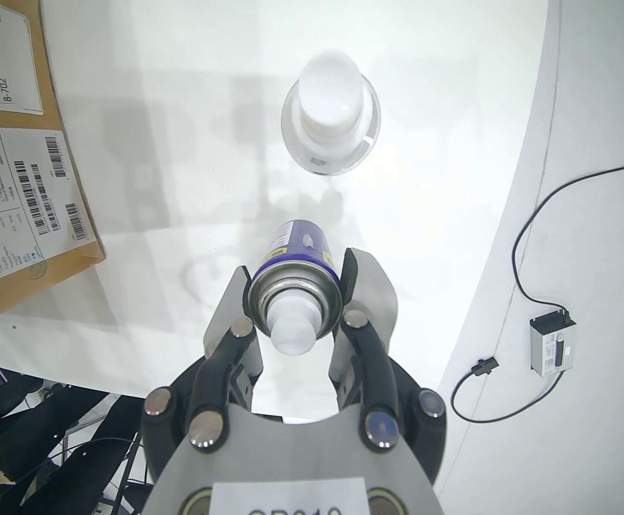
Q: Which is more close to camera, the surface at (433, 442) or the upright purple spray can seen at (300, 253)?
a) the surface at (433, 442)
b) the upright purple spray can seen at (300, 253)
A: a)
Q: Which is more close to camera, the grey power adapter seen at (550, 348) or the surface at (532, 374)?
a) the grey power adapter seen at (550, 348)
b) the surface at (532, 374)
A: a)
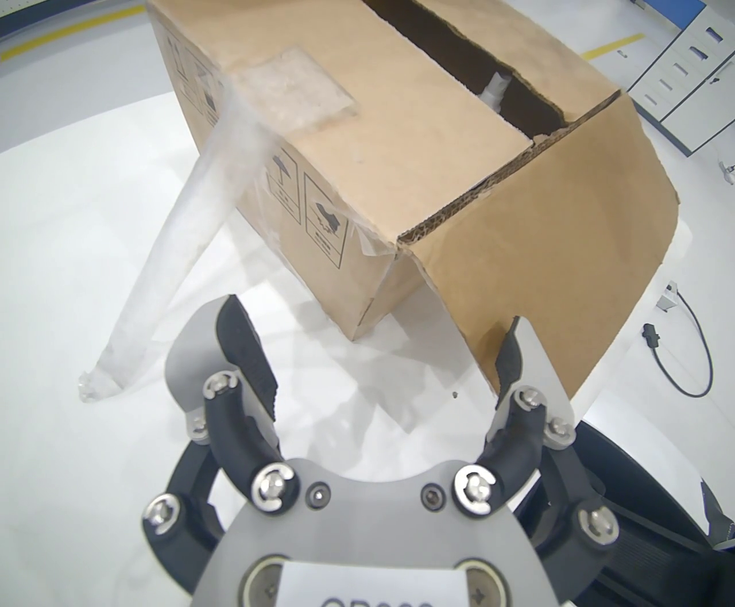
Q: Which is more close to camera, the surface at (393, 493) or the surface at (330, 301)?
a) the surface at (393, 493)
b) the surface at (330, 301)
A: a)
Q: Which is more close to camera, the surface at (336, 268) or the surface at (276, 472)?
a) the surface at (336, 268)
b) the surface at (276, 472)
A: b)
